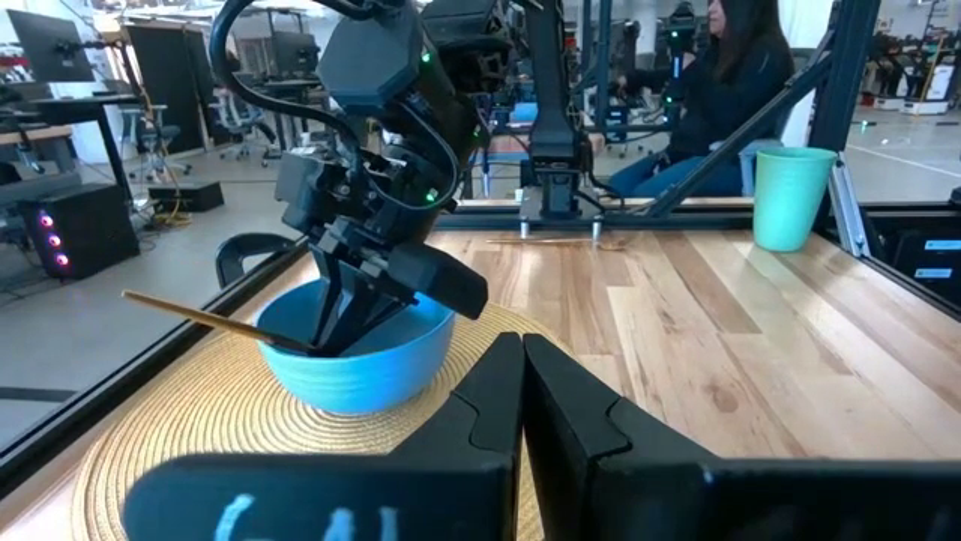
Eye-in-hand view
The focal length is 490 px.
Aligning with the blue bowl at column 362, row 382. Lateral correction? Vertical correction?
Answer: Left by 0.094 m and down by 0.128 m
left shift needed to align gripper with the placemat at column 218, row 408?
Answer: Yep
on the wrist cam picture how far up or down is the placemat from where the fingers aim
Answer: Down by 0.178 m
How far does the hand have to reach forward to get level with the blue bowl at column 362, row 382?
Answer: 0.192 m
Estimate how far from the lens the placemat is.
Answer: 0.389 m
